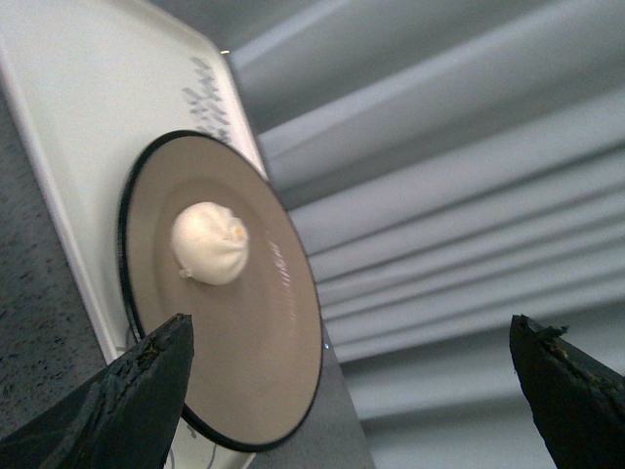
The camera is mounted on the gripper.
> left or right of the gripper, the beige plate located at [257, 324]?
left
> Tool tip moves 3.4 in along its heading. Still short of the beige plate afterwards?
Yes.
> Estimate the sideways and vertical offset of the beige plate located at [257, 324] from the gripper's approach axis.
2.1 in to the left and 5.9 in down.
